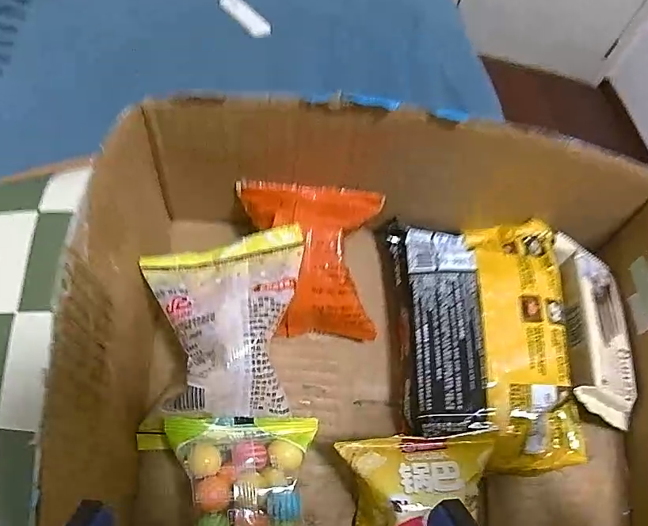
checking depth order, pixel <41, 242> or pixel <386, 64> nearer the camera? Answer in a sentence.

For pixel <41, 242> versus pixel <386, 64>, closer to the camera is pixel <41, 242>.

checking depth order, pixel <434, 230> or pixel <428, 142> nearer the camera? Answer in a sentence.

For pixel <434, 230> versus pixel <428, 142>, closer to the camera is pixel <428, 142>.

checking depth order, pixel <3, 283> or pixel <217, 62> nearer the camera? Answer in a sentence.

For pixel <3, 283> versus pixel <217, 62>, closer to the camera is pixel <3, 283>.

camera to pixel <372, 309> distance pls
Answer in a sentence.

Along the camera's viewing axis, pixel <372, 309> is 11.6 inches out.

